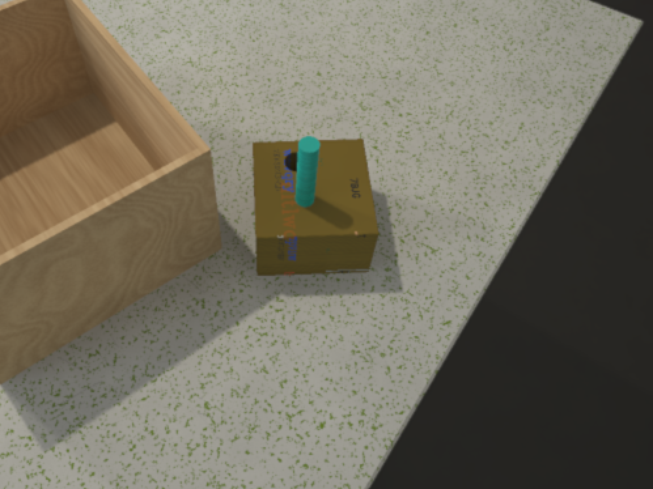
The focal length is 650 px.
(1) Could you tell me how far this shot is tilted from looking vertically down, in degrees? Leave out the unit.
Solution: 31
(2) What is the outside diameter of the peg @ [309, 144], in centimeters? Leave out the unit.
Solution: 1.2
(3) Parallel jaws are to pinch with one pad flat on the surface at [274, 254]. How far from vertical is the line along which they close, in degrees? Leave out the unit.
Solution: 90
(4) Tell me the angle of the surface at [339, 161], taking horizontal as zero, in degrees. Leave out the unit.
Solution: 0
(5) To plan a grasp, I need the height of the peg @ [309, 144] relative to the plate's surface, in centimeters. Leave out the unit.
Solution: 5.6
